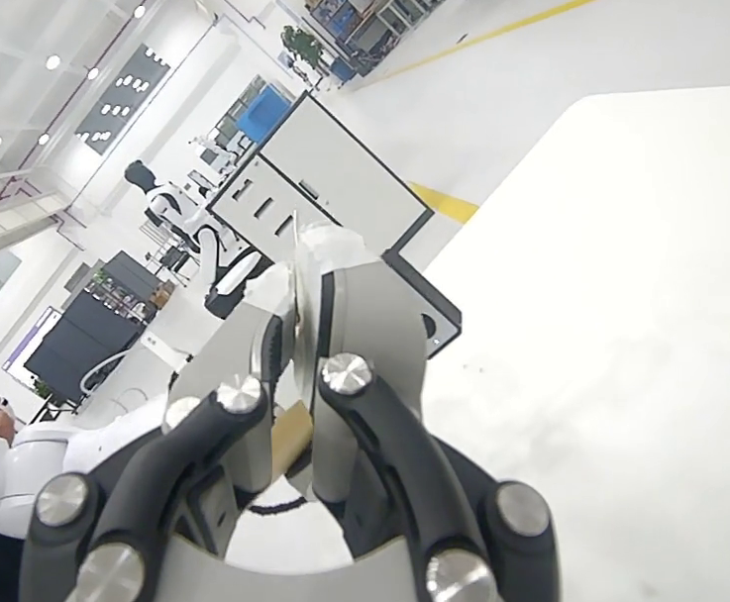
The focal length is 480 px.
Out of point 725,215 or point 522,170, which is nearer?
point 725,215

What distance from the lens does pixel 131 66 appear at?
5.315 metres

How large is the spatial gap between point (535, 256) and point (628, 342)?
161mm

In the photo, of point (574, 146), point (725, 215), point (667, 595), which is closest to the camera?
point (667, 595)

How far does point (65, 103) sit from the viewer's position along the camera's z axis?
16.837 feet

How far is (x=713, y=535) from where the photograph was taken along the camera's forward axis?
275 mm

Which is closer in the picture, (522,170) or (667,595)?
(667,595)

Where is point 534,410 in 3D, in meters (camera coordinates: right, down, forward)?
(0.133, 0.084, 0.410)

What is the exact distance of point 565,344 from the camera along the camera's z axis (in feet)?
1.411

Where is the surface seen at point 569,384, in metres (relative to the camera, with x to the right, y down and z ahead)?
(0.156, 0.062, 0.403)

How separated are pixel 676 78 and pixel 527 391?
5.991 feet

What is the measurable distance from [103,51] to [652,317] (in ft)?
21.749

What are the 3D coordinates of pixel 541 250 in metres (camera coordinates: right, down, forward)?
(0.183, -0.055, 0.529)

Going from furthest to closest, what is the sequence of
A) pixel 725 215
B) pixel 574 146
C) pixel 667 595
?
1. pixel 574 146
2. pixel 725 215
3. pixel 667 595

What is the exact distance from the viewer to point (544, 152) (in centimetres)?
63.7

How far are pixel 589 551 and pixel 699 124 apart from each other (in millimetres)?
380

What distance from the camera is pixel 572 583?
0.310 m

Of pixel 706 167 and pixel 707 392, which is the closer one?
pixel 707 392

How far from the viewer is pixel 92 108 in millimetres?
5274

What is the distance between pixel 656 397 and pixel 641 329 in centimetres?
5.9

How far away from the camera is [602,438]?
1.164ft

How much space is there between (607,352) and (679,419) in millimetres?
78

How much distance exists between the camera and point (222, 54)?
17.941 ft
